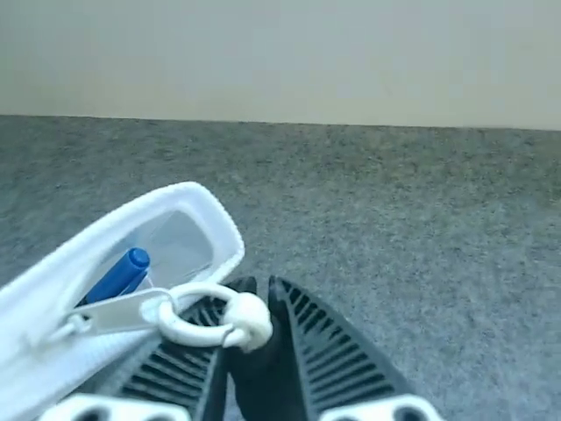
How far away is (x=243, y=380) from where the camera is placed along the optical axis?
0.108 metres

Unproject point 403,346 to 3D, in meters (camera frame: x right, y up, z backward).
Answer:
(0.067, -0.082, -0.238)

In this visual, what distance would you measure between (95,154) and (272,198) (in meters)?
0.179

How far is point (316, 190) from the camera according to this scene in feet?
1.066

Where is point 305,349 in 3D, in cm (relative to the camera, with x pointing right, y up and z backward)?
(0.3, -3.4, -9.6)

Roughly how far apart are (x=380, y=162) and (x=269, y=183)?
0.101m

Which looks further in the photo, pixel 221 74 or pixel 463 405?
pixel 221 74

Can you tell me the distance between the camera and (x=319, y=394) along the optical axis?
3.31 inches

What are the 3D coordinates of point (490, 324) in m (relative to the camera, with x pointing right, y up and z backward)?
(0.120, -0.068, -0.240)

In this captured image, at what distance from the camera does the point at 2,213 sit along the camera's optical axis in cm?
31.7

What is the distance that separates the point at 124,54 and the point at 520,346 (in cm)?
39.9

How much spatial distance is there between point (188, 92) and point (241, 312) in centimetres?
33.9

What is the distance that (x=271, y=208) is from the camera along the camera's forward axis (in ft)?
1.024

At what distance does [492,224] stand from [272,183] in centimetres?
17.2

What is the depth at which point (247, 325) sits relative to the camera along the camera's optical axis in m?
0.105

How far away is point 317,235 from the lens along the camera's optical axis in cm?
29.4

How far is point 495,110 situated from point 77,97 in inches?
16.76

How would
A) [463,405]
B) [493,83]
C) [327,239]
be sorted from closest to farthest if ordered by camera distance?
[463,405] < [327,239] < [493,83]

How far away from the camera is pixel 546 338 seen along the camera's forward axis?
230mm

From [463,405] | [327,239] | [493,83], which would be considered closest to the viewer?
[463,405]

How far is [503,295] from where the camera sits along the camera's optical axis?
0.828 ft

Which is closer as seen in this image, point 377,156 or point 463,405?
point 463,405

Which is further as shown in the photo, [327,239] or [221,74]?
[221,74]
